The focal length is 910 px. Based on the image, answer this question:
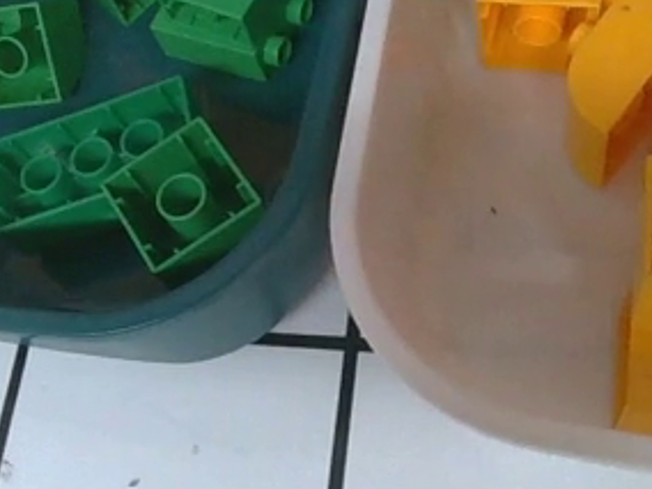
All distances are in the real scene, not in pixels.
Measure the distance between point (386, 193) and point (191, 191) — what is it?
5.4 centimetres

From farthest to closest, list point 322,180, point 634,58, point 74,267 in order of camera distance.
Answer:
point 74,267 > point 634,58 > point 322,180

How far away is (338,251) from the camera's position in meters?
0.185

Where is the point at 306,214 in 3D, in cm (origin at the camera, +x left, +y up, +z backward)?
(0.4, 0.6, -19.3)

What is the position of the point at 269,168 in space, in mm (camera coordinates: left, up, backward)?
(17, 22, -269)

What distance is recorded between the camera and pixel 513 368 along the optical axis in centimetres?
23.2

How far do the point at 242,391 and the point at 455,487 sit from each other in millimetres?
62

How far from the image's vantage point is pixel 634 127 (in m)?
0.234

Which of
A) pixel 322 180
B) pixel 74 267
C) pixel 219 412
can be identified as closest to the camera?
pixel 322 180

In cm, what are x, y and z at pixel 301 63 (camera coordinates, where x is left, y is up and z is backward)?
(0.8, 5.6, -28.2)

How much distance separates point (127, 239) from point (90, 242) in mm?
12

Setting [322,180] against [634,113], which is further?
[634,113]

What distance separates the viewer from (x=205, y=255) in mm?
225

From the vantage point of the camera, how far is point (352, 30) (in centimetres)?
20.8

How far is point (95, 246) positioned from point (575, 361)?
0.140 metres

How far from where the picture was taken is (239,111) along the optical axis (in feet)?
0.915

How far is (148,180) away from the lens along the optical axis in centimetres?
23.6

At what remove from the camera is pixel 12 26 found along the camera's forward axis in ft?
0.927

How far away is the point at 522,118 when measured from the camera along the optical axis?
10.19 inches

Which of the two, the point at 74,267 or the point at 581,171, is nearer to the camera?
the point at 581,171

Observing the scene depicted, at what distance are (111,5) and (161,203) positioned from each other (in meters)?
0.101

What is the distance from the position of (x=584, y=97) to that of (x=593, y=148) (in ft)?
0.046
